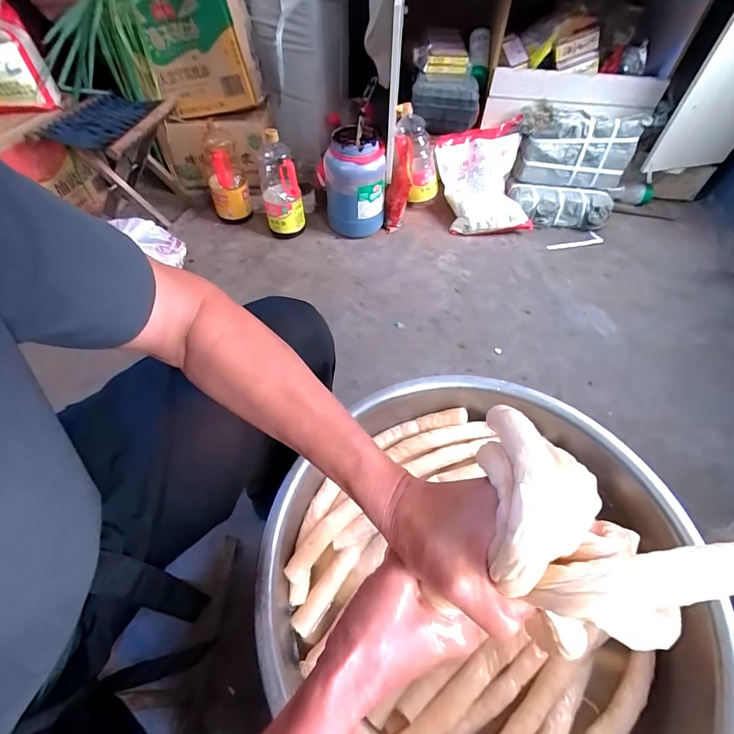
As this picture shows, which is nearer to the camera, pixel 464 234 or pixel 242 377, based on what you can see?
pixel 242 377

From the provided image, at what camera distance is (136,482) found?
367mm

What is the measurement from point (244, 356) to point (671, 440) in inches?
36.19

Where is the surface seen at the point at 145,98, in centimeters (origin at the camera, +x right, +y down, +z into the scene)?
(-60.3, -72.9, 107.3)

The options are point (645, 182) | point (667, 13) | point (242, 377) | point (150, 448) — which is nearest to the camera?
point (242, 377)

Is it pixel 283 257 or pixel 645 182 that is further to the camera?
pixel 645 182

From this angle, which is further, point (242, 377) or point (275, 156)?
point (275, 156)

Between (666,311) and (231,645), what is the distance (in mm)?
1303

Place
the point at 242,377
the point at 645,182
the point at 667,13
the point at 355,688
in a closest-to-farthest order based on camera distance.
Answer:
the point at 355,688, the point at 242,377, the point at 667,13, the point at 645,182

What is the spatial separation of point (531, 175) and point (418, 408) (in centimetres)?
100.2

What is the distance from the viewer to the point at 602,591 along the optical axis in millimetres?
182

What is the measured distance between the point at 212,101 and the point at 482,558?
126.0cm

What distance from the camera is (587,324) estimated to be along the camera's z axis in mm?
1038

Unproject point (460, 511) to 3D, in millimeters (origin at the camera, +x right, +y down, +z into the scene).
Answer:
(55, 85, 233)

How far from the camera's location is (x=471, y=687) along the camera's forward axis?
0.369m

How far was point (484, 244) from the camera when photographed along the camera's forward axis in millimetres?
1181

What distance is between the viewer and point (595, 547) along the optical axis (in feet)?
0.648

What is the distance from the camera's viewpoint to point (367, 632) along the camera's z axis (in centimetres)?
23.4

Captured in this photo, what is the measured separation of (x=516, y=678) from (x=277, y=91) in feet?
4.773

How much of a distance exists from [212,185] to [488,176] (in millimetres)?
794

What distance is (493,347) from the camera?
0.976 m

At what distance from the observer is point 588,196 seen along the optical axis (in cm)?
120.4

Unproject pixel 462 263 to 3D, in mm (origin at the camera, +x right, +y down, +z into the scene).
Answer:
(275, -300, 1141)
